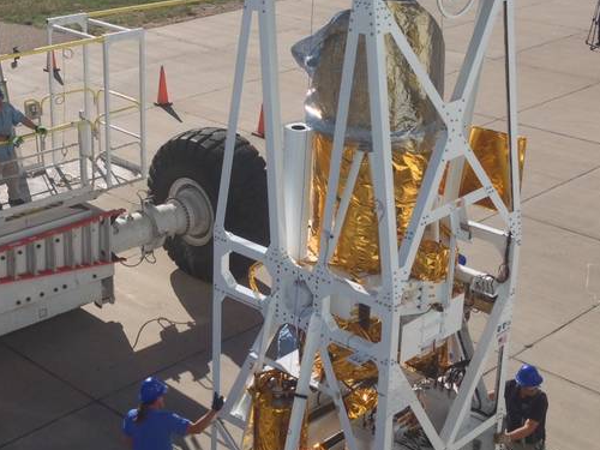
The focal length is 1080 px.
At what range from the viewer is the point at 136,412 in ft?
23.6

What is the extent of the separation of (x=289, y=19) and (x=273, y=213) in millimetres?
15748

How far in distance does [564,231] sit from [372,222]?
20.7 ft

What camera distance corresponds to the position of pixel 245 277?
11.6m

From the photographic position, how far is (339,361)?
24.4ft

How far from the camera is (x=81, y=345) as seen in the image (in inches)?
393

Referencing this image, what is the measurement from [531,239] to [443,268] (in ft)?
18.5

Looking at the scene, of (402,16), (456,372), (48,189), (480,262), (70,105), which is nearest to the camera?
(402,16)

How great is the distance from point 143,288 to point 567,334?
418 centimetres

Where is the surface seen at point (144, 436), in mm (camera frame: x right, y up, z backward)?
(-1027, -1394, -7148)

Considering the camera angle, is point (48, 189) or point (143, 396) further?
point (48, 189)

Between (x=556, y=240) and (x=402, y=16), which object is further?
(x=556, y=240)

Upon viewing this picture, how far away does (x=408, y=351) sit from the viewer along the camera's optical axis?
22.6 feet

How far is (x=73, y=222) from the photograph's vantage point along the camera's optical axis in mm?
9847

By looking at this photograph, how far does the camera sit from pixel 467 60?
704cm

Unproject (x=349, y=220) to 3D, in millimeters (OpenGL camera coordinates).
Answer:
(320, 33, -7112)

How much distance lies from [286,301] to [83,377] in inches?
119

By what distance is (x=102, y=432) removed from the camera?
8.70 m

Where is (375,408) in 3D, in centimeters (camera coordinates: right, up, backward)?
(51, -126, -758)

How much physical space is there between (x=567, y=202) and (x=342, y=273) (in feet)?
23.4

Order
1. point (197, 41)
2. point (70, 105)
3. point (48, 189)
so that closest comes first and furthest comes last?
point (48, 189), point (70, 105), point (197, 41)

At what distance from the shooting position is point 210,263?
11.1 meters

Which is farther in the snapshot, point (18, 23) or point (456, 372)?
point (18, 23)
